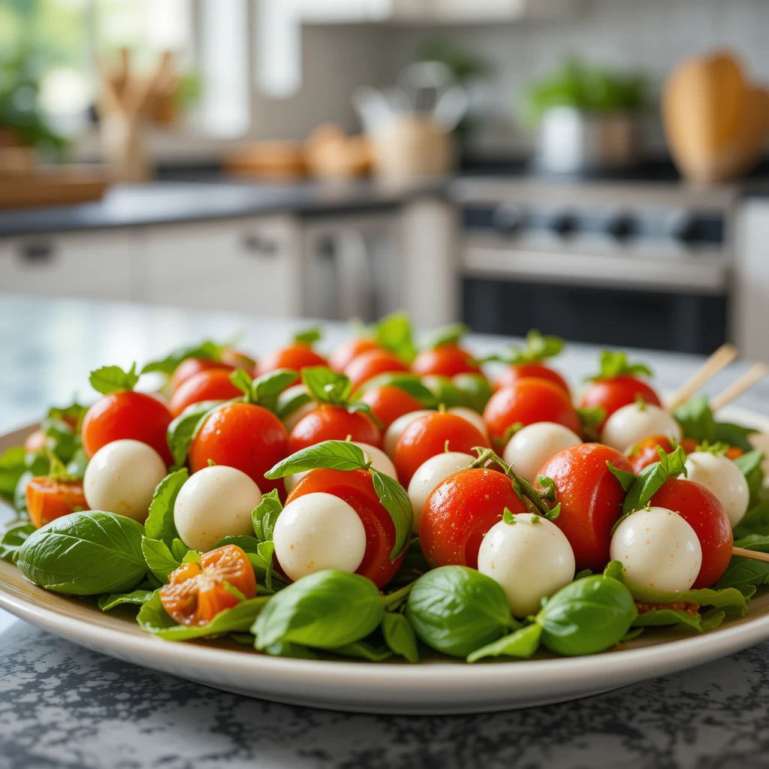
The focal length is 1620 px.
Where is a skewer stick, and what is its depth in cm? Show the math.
Location: (703, 375)
Endpoints: (667, 408), (734, 346)
Size in pixels = √((734 − 667)² + (408 − 346)²) = 91 px
True size ≈ 3.1 cm
Distance = focal length × true size ÷ size in pixels = 1620 × 3.1 ÷ 91 = 55.2 cm
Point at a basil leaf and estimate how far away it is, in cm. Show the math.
Location: (321, 612)
Endpoints: (251, 628), (379, 600)
Size in pixels = √((379 − 251)² + (628 − 600)²) = 131 px
True size ≈ 3.1 cm
Distance = focal length × true size ÷ size in pixels = 1620 × 3.1 ÷ 131 = 38.3 cm
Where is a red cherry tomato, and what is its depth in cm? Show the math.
Location: (586, 500)
Endpoints: (583, 443), (595, 571)
Size in pixels = √((595 − 583)² + (571 − 443)²) = 129 px
True size ≈ 3.3 cm
Distance = focal length × true size ÷ size in pixels = 1620 × 3.3 ÷ 129 = 41.4 cm
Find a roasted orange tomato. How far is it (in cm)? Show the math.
Location: (209, 585)
Endpoints: (165, 610), (250, 562)
Size in pixels = √((250 − 165)² + (610 − 562)²) = 98 px
True size ≈ 2.4 cm
Distance = focal length × true size ÷ size in pixels = 1620 × 2.4 ÷ 98 = 39.7 cm
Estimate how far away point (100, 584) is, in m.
0.42
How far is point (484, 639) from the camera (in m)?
0.39
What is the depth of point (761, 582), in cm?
42.8
